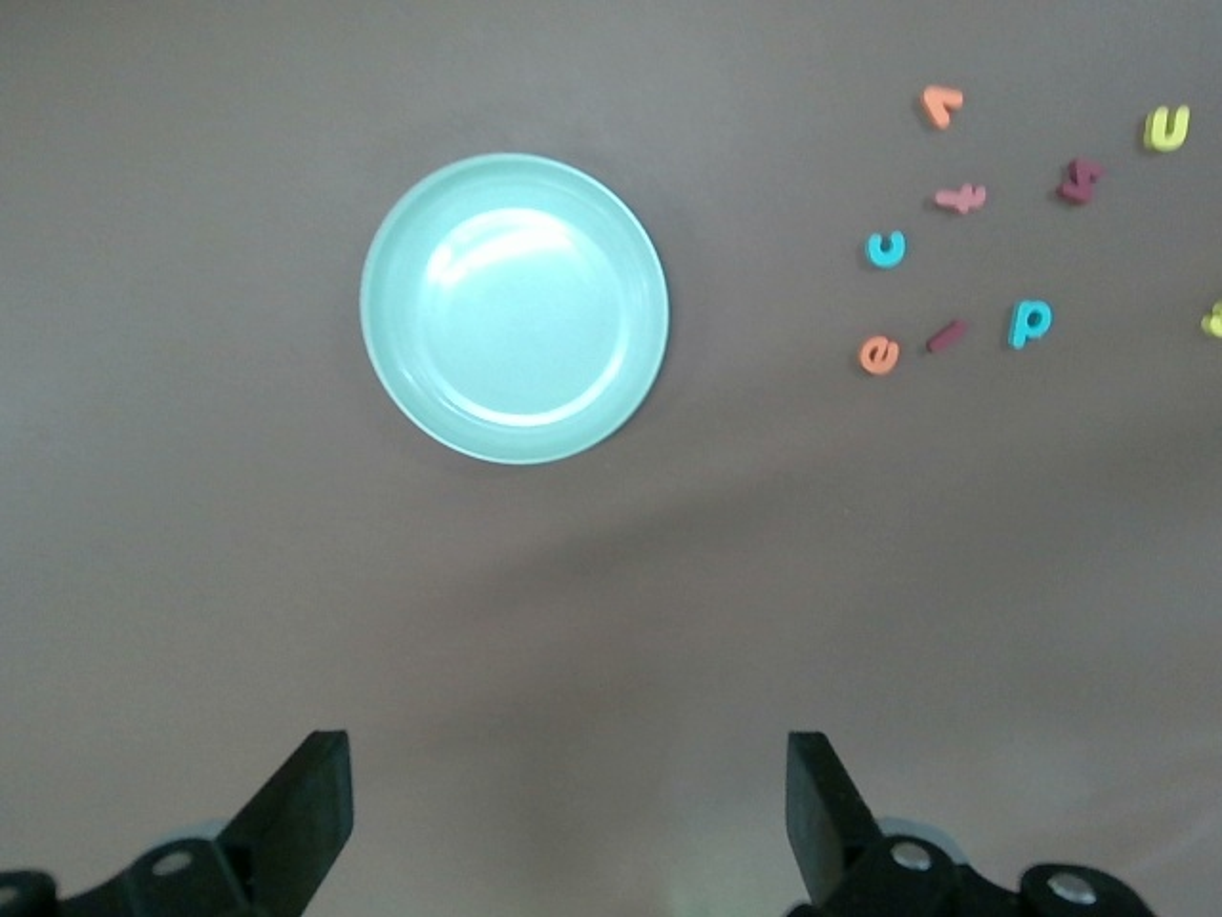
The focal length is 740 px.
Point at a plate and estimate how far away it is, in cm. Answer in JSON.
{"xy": [516, 314], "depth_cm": 49.8}
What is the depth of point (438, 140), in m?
0.48
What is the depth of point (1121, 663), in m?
0.58
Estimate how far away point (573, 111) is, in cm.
47.4
